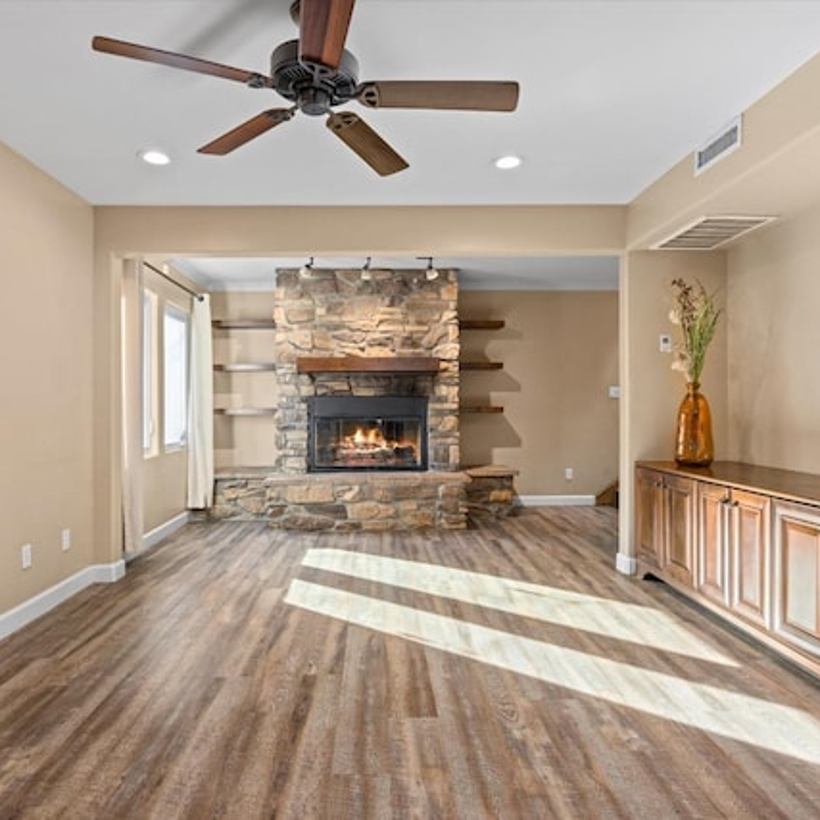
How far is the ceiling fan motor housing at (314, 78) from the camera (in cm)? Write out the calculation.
Edges: (269, 78), (359, 78)
Actual size ≈ 29.6 cm
Apparent size = 359 - 269 = 90 px
Focal length ≈ 580 px
Distance = focal length × actual size / apparent size = 580 × 29.6 / 90 = 190.8 cm
